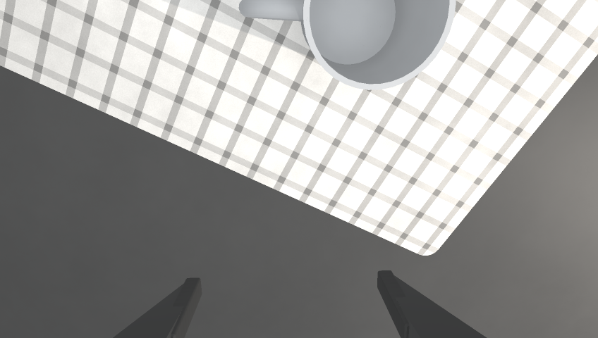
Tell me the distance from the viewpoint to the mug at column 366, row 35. ~25 cm
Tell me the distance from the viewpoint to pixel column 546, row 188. ~31 cm
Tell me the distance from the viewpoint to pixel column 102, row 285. ~35 cm
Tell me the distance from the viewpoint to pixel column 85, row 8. ~25 cm
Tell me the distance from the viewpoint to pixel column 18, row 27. ~25 cm
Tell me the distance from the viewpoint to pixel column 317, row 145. ~29 cm
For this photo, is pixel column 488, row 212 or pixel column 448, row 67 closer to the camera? pixel column 448, row 67
